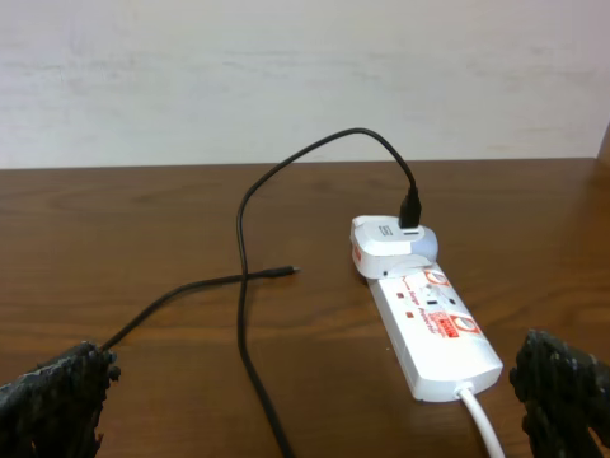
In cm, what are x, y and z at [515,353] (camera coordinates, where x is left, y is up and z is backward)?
(-16.2, -9.5, -31.7)

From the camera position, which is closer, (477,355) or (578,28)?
(477,355)

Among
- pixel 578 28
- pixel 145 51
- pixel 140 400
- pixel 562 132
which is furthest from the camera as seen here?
pixel 562 132

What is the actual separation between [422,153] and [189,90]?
13.88 inches

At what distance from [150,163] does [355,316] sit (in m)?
0.40

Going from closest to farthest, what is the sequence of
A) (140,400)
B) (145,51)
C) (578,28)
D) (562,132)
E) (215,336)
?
(140,400), (215,336), (145,51), (578,28), (562,132)

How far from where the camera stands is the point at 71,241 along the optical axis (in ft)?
1.43

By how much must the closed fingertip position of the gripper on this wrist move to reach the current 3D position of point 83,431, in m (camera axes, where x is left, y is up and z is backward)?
(0.045, -0.008, 0.010)

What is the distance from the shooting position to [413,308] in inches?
12.58

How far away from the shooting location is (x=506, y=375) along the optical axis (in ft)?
0.97

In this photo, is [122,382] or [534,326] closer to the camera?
[122,382]

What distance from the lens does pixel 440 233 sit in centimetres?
46.4

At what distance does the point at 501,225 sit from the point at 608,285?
0.12m

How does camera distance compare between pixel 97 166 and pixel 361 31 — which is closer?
pixel 361 31

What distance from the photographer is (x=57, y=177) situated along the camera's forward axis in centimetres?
56.3

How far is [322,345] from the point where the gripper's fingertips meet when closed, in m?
0.23

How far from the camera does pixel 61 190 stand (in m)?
0.53

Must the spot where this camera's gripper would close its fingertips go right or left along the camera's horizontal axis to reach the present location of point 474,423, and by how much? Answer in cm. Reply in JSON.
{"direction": "right", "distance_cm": 11.1}

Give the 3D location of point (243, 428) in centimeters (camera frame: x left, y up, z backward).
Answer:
(3.9, -12.6, -26.0)

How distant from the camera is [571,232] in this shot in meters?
0.47

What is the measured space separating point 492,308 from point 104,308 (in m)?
0.33

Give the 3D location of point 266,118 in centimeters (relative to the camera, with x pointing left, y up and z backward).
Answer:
(5.5, 15.5, -57.9)

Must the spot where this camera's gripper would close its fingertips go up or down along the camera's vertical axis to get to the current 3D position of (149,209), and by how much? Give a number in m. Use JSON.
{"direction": "up", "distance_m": 0.058}

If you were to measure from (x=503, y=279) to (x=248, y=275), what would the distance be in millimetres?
244

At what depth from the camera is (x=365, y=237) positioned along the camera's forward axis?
0.35 meters

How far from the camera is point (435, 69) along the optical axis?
570mm

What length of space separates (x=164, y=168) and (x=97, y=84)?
13.8 cm
